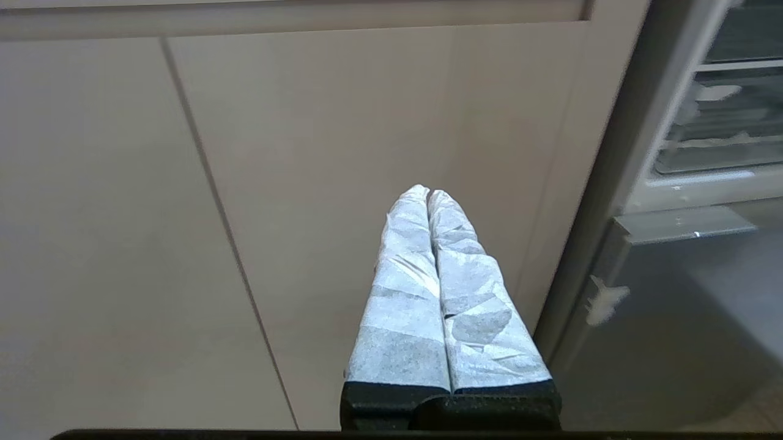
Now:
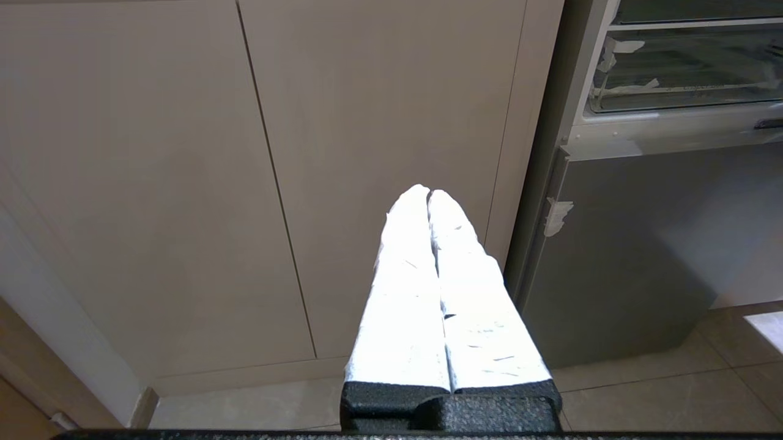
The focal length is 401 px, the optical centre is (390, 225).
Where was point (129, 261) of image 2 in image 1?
[55, 363]
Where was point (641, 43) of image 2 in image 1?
[733, 87]
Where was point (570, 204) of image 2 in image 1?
[624, 289]
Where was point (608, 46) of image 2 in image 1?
[691, 93]
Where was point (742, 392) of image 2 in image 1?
out of view
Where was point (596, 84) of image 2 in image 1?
[668, 140]
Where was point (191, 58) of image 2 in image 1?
[99, 126]
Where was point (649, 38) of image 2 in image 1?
[745, 80]
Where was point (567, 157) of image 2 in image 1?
[627, 237]
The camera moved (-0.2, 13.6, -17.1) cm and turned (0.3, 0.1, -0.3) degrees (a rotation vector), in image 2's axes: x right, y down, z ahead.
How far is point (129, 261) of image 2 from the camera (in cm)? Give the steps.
Match in image 1: (55, 363)
Lens distortion: small
Corrected for the turn = (55, 363) rotated by (-0.3, -0.1, 0.3) degrees = (52, 364)
Disparity in y = 364 - 261 = 103 px
Pixels from centre = 364 - 225 = 139 px
Depth = (focal length · move down - pixels from centre · move ahead) / disparity = (401 · 13.6 - 139 · (-17.1)) / 103 = (5453.6 - (-2376.9)) / 103 = 7830.5 / 103 = 76.0 cm
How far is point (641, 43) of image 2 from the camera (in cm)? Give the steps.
Match in image 1: (733, 87)
Lens distortion: small
Corrected for the turn = (733, 87) rotated by (-0.3, -0.1, 0.3) degrees = (732, 91)
Disparity in x = 732 - 641 = 91 px
Pixels from centre = 732 - 390 = 342 px
Depth = (focal length · move right - pixels from centre · move ahead) / disparity = (401 · (-0.2) - 342 · (-17.1)) / 91 = (-80.2 - (-5848.2)) / 91 = 5768 / 91 = 63.4 cm
